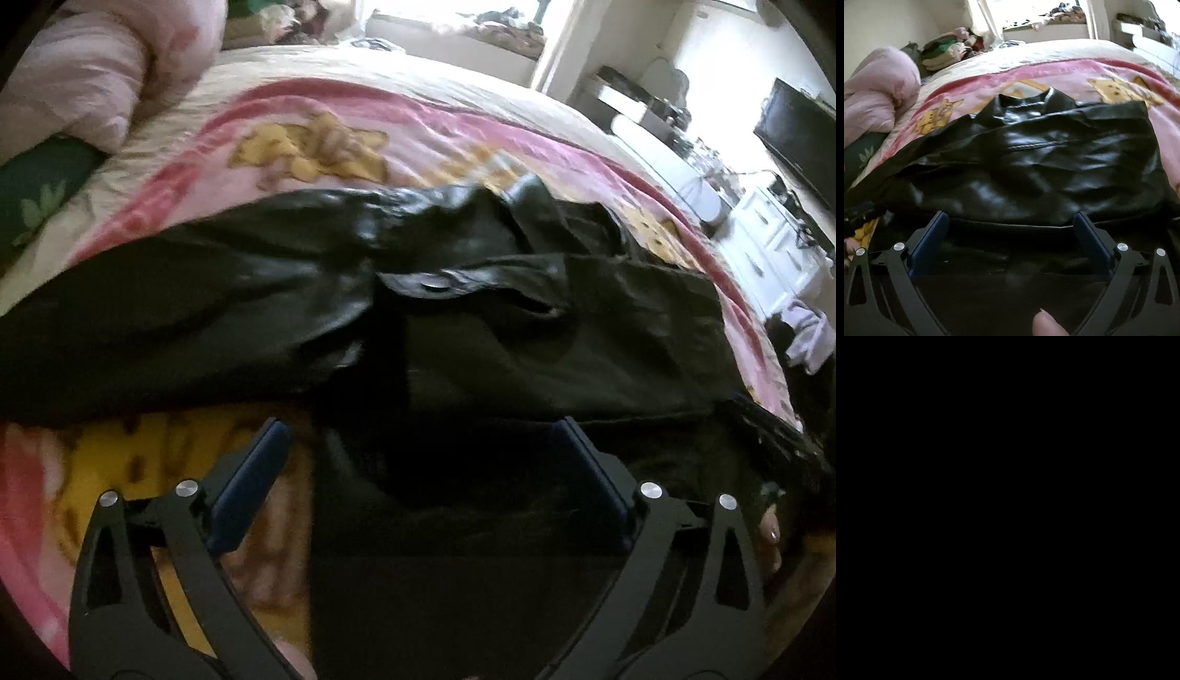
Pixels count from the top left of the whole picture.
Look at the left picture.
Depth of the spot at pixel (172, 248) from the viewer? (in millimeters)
about 175mm
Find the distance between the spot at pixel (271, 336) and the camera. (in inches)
about 5.9in
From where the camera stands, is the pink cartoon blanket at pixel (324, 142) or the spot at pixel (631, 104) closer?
the pink cartoon blanket at pixel (324, 142)
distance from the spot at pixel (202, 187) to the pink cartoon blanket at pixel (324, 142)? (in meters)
about 0.156m
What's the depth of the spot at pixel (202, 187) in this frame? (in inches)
about 9.8in
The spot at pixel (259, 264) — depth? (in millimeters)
about 183mm
